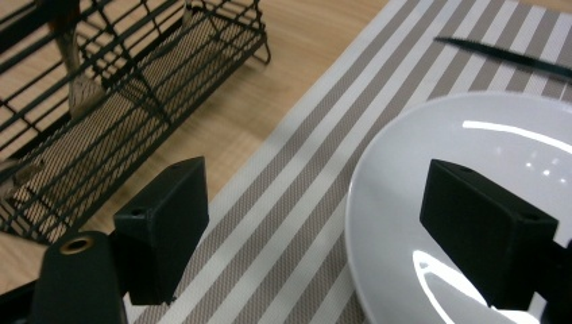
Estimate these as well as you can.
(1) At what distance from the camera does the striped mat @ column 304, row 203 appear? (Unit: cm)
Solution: Approx. 19.2 cm.
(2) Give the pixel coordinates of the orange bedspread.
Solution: Can't see any orange bedspread.
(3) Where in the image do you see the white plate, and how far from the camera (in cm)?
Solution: column 393, row 188, 18.5 cm
